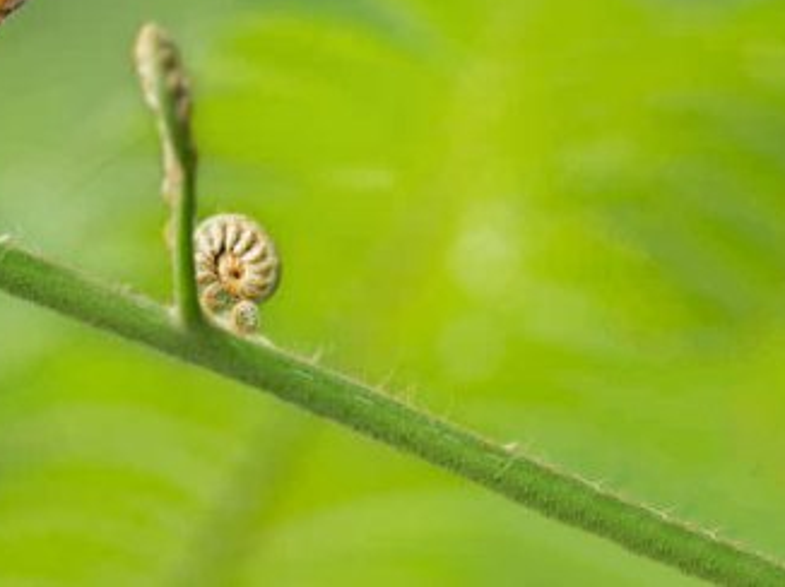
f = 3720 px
**Estimate the distance from the camera to the green stem located at (176,159).**
~0.92 m.

**Figure out whether the spot at pixel (227,87) or the spot at pixel (215,313) is nearer the camera.**
The spot at pixel (215,313).

**How far away does the spot at pixel (656,193) sit from the point where this was shot?**
~1.47 m.

**how about the spot at pixel (769,188), is it farther than 0.7 m from the camera
True or false?**
True.

**Estimate the true distance between the green stem located at (176,159) and the spot at pixel (215,313).**
~0.09 m.

**How long would a straight line from the spot at pixel (769,188) to the spot at pixel (656,193) be?**
~0.04 m.

